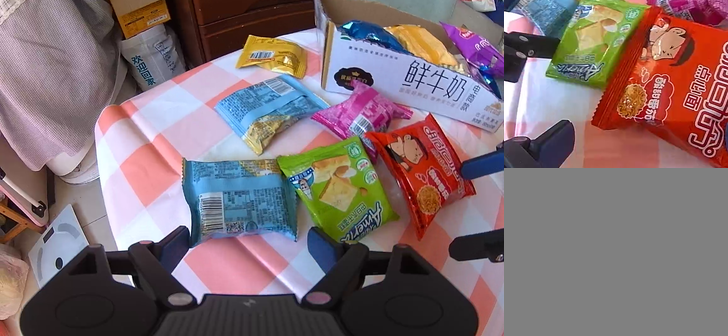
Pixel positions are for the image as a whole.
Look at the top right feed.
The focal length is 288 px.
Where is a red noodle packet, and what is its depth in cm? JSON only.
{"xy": [689, 85], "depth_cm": 16.4}
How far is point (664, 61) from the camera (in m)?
0.174
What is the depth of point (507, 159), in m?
0.075
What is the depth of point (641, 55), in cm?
18.5
